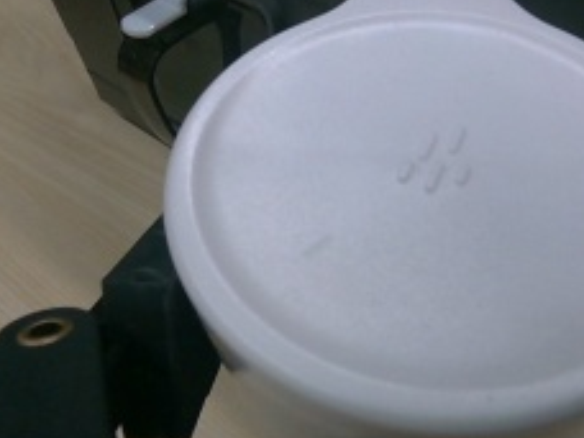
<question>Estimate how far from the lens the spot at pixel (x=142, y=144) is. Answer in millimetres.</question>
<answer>280 mm</answer>
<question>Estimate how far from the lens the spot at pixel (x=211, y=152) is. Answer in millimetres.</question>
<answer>71 mm</answer>
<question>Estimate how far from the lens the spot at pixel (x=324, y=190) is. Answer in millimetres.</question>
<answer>66 mm</answer>
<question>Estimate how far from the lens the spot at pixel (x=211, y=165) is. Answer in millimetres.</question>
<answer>70 mm</answer>
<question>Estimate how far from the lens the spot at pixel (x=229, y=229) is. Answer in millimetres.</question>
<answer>65 mm</answer>
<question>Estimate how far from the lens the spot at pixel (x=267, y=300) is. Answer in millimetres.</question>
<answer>60 mm</answer>
